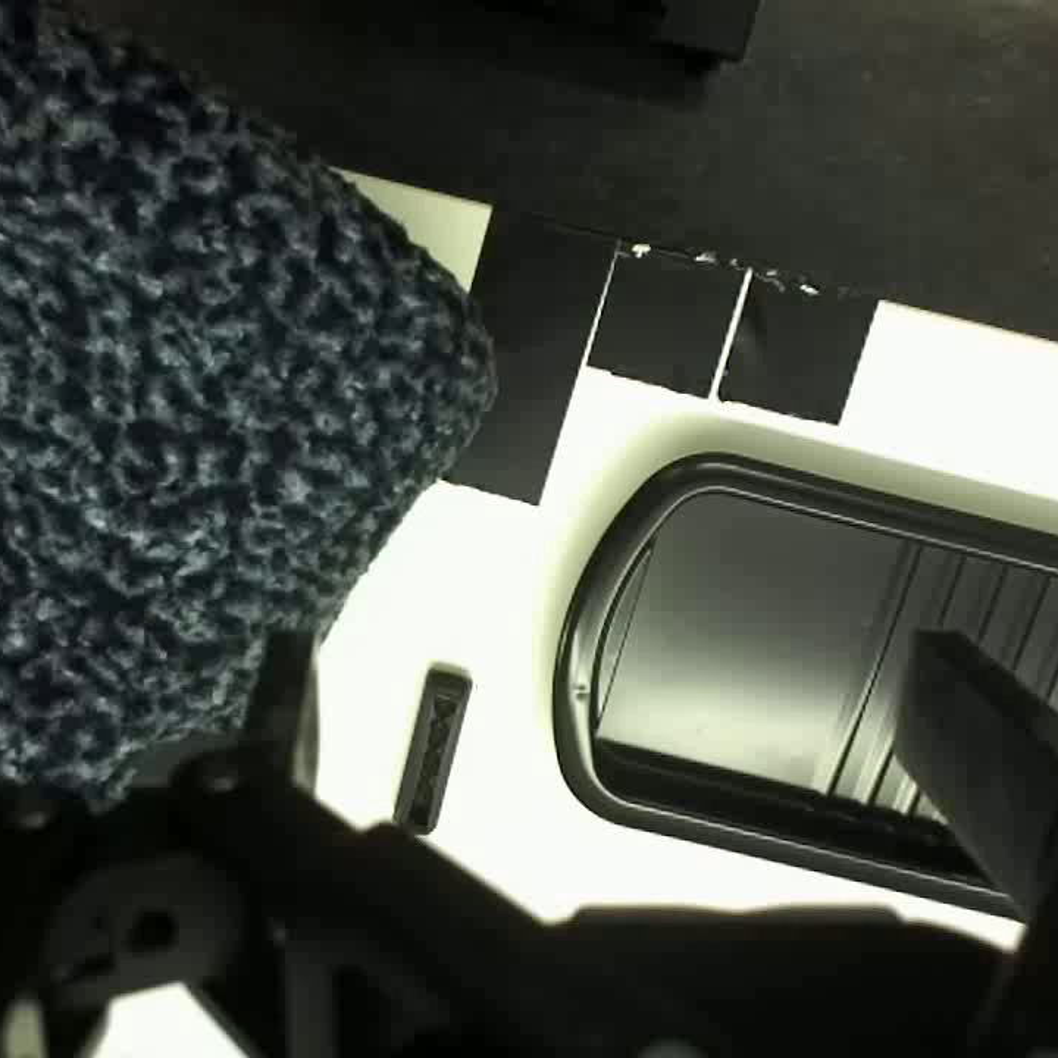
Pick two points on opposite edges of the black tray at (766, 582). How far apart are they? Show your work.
True size ≈ 14.7 cm
Opposite edges: (847, 875), (936, 508)
Size in the image = sqrt((936 - 847)^2 + (875 - 508)^2) = 378 px
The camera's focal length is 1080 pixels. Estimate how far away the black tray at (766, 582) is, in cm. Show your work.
Depth = focal length * true size / size in the image = 1080 * 14.7 / 378 = 42.0 cm
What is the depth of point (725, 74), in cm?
111.1
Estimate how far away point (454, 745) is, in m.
0.433
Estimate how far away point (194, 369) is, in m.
0.292
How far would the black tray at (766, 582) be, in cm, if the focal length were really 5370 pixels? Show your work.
Depth = focal length * true size / size in the image = 5370 * 14.7 / 378 = 208.8 cm
